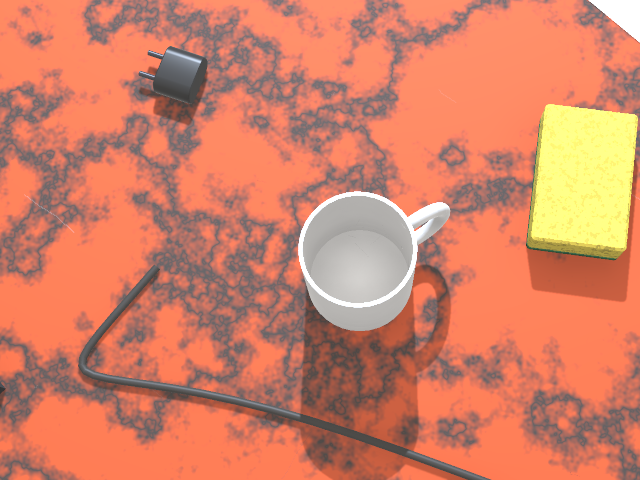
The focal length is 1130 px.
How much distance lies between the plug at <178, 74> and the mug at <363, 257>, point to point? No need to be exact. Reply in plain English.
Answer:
Looks like 21 cm.
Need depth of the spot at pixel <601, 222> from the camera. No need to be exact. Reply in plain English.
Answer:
I'd say 84 cm.
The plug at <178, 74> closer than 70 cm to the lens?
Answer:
No.
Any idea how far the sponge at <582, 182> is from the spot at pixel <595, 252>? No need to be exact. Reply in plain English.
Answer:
Somewhere around 5 cm.
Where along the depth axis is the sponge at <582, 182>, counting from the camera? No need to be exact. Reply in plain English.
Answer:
Somewhere near 85 cm.
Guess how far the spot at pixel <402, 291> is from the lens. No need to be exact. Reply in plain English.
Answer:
Its depth is about 78 cm.
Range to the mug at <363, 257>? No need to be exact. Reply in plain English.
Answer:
I'd estimate 88 cm.
